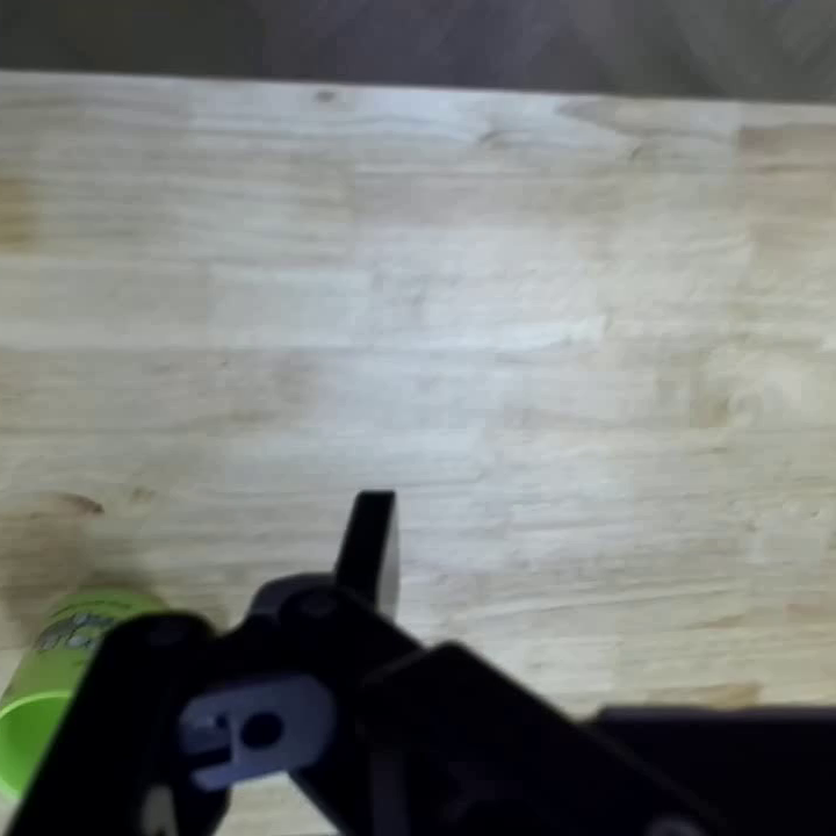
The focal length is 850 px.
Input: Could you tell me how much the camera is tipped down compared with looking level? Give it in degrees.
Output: 67
